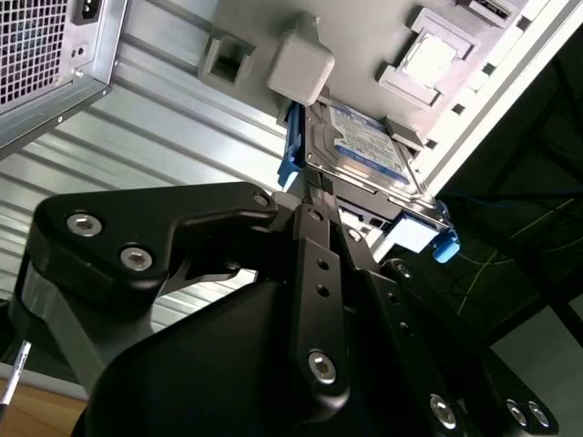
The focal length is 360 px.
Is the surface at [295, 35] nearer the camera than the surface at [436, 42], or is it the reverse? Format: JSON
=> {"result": "surface at [295, 35]"}
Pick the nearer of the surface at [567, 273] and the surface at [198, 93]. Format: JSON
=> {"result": "surface at [198, 93]"}
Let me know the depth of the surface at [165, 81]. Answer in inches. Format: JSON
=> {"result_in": 12.9}
